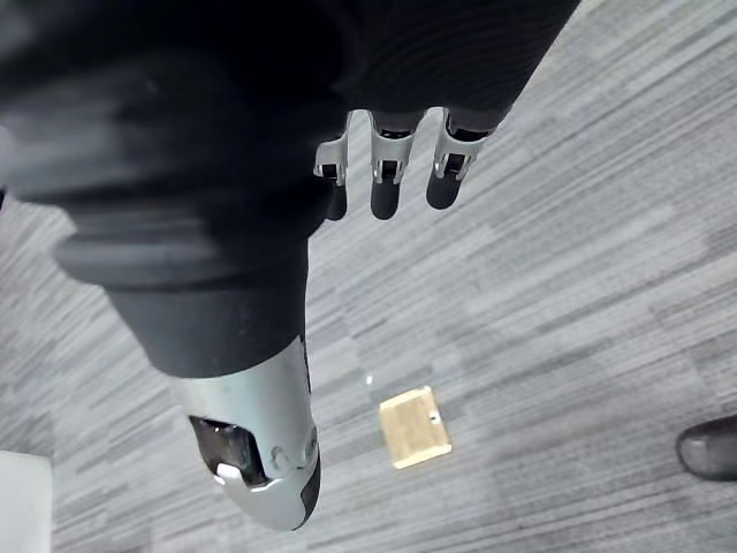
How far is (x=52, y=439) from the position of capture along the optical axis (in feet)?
4.366

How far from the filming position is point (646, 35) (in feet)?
1.897

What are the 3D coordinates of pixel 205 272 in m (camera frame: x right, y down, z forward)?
(-0.022, -0.002, 0.049)

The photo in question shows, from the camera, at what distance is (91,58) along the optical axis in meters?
0.032

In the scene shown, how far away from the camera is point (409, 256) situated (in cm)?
69.9

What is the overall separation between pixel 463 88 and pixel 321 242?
30.79 inches

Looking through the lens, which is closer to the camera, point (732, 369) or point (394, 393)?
point (732, 369)

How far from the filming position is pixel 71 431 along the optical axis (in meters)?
1.260

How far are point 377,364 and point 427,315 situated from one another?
0.457 feet

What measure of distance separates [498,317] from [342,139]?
0.534m

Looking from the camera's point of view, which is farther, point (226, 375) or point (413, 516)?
point (413, 516)

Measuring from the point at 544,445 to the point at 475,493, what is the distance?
0.427 ft

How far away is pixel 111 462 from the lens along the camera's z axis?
1.067 m

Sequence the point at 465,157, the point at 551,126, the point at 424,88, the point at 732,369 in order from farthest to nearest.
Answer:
the point at 551,126 → the point at 732,369 → the point at 465,157 → the point at 424,88

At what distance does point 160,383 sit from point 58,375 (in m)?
0.807

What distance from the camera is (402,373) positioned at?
25.45 inches

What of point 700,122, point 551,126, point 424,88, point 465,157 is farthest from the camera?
point 551,126

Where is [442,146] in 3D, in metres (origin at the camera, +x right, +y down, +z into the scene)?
(0.032, -0.055, 0.135)

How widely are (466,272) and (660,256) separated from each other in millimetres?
273

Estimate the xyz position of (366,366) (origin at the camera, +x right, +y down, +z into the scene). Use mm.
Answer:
(15, 153, 688)

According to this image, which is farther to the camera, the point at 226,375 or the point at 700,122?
the point at 700,122

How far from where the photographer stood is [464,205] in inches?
26.30

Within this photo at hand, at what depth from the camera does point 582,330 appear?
522 mm
